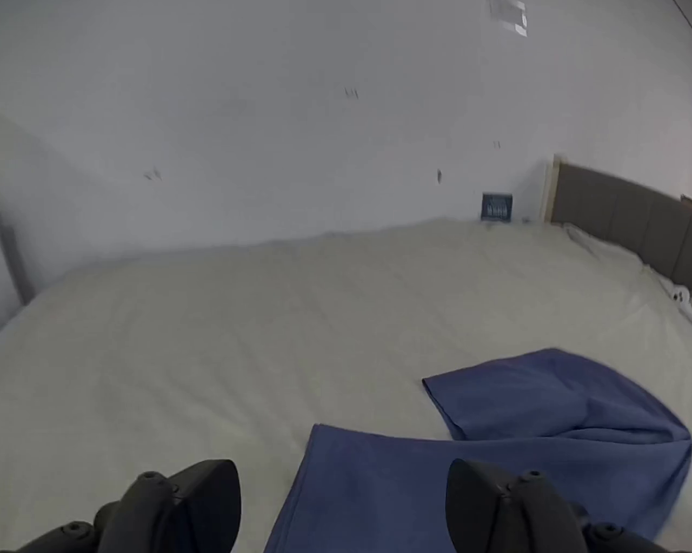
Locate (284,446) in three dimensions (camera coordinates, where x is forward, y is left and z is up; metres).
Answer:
(0.273, 0.063, -0.171)

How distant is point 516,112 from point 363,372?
128.7cm

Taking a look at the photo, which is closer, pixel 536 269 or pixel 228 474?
pixel 228 474

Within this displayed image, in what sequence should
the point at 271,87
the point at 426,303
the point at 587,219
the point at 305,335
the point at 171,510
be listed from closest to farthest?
the point at 171,510
the point at 305,335
the point at 426,303
the point at 271,87
the point at 587,219

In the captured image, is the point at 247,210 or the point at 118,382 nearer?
the point at 118,382

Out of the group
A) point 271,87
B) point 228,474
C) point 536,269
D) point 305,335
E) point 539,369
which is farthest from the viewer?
point 271,87

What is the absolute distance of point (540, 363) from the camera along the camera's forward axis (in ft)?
1.209

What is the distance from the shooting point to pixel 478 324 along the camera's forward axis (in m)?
0.482

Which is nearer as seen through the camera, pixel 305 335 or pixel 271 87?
pixel 305 335

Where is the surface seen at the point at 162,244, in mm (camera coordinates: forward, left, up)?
(910, 608, 124)

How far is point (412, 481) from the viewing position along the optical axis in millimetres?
232

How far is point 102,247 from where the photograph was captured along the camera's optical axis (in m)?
0.839

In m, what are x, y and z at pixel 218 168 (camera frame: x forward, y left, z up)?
(0.884, 0.395, 0.350)

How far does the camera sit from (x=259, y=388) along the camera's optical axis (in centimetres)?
34.8

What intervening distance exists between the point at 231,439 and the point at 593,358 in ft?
1.804

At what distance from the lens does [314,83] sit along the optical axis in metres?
0.863

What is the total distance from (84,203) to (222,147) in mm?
511

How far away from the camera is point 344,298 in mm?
562

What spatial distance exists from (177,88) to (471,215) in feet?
3.818

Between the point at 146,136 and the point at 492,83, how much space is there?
1.246 metres

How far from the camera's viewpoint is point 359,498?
21.9 centimetres

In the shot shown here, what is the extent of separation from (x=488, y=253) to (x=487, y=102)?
0.693 m

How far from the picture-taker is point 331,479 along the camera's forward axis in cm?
23.8
